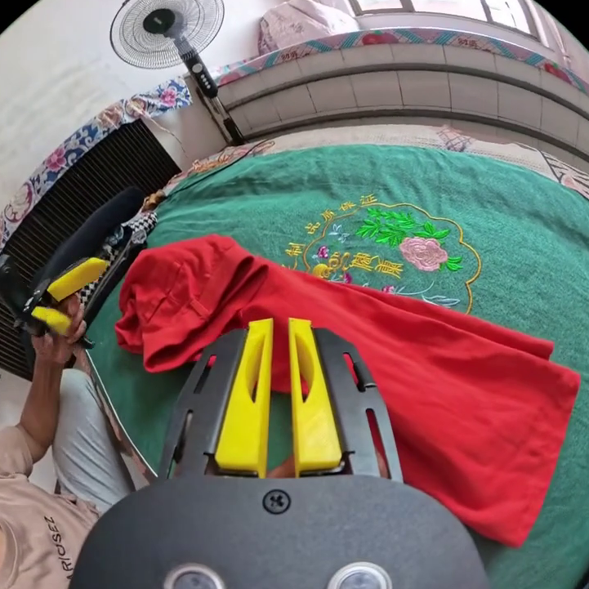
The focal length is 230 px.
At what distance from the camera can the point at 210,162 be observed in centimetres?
121.2

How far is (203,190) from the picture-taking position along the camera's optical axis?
3.301ft

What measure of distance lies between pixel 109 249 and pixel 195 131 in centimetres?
153.2

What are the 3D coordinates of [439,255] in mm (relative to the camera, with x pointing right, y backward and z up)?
(283, -402, 84)

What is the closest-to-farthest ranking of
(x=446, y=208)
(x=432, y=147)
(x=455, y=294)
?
(x=455, y=294) → (x=446, y=208) → (x=432, y=147)

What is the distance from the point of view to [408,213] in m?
0.490

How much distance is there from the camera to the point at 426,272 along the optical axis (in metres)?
0.391

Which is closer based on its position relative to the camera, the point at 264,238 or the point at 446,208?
the point at 446,208

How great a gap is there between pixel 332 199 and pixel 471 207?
1.185 feet

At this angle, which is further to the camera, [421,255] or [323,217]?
[323,217]

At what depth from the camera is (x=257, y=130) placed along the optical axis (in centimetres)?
181.2

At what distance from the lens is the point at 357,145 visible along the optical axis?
0.730 meters

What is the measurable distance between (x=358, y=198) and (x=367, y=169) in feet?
0.446

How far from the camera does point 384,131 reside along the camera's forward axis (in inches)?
32.56

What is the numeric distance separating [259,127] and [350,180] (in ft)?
5.628

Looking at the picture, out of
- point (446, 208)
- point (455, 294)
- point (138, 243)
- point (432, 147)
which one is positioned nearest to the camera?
point (455, 294)

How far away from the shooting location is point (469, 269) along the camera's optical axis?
1.182 feet

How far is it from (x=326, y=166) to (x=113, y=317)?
0.931 meters

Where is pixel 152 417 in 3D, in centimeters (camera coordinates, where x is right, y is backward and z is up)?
(-31.6, -39.6, -26.3)

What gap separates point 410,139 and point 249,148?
2.779 feet

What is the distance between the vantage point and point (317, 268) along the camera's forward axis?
486 millimetres

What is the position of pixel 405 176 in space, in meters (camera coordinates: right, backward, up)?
(0.305, -0.559, 0.331)

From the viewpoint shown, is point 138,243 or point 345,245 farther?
point 138,243
